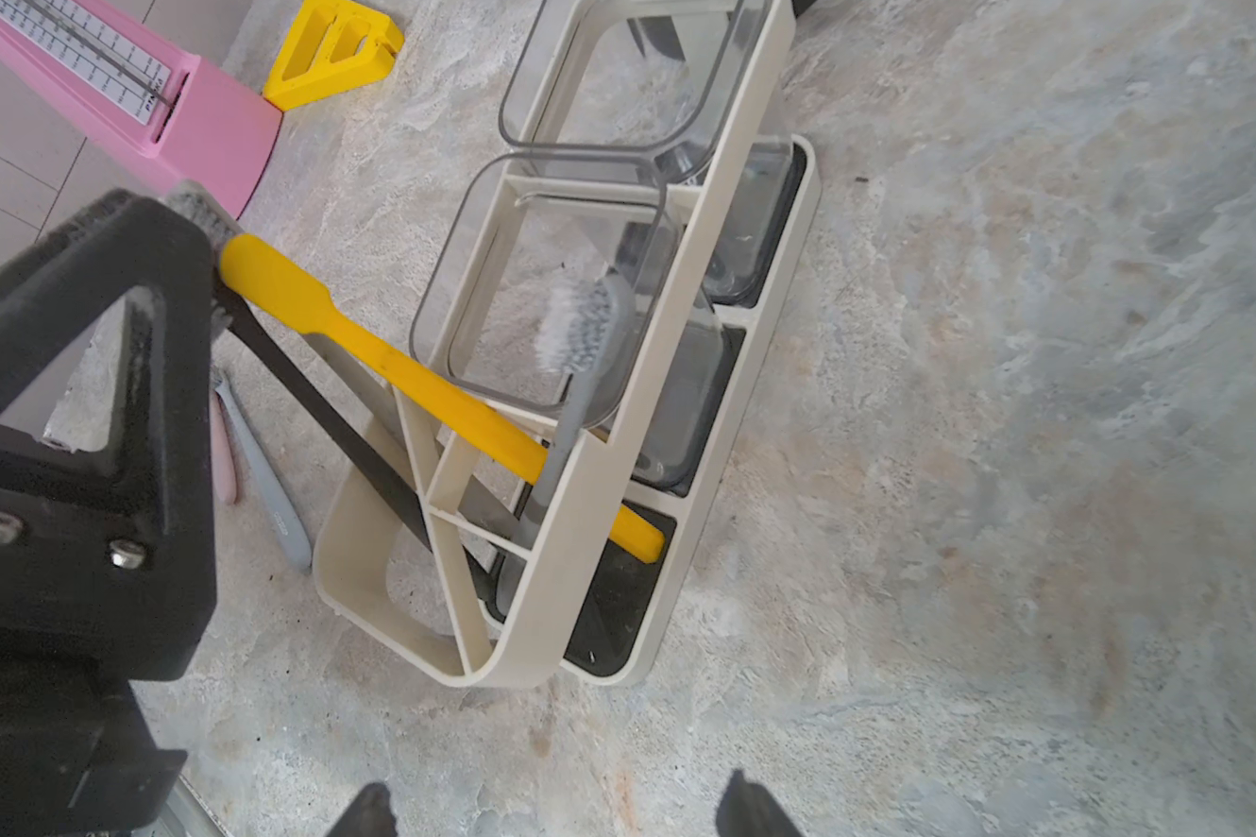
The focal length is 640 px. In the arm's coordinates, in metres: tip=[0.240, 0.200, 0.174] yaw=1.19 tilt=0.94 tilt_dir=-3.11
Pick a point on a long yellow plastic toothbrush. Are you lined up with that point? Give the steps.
Long yellow plastic toothbrush: at (424, 385)
Going straight down, the gripper lands at: (777, 755)
Offset right in the image ~ -0.057 m
Offset up in the image ~ 0.089 m
Image right, in the arm's axes = (cos(yaw), sin(yaw)) = (cos(1.19), sin(1.19)) = (0.372, 0.928)
Image up, in the arm's axes = (-sin(yaw), cos(yaw)) = (-0.928, 0.372)
Move = offset right * image right + offset up * image up = -0.057 * (0.372, 0.928) + 0.089 * (-0.928, 0.372) = (-0.104, -0.020) m
Target = tip + move = (0.240, 0.200) + (-0.104, -0.020) = (0.136, 0.180) m
Length of the move = sqrt((-0.104)**2 + (-0.020)**2) = 0.106 m
Lined up (within 0.02 m)? 0.106 >= 0.02, so no
